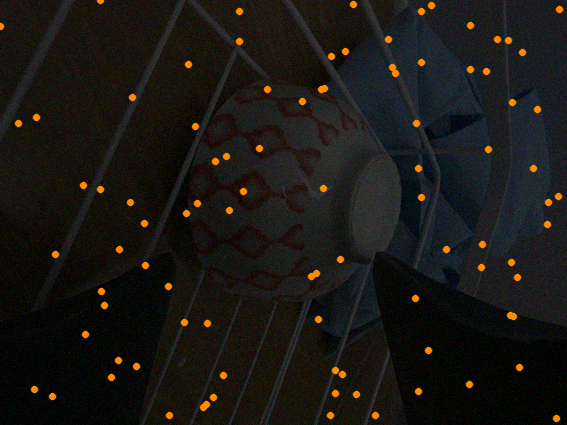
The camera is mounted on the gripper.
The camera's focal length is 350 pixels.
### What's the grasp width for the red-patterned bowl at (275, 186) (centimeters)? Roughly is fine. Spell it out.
Ten centimetres

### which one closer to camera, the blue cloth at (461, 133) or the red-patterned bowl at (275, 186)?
The red-patterned bowl

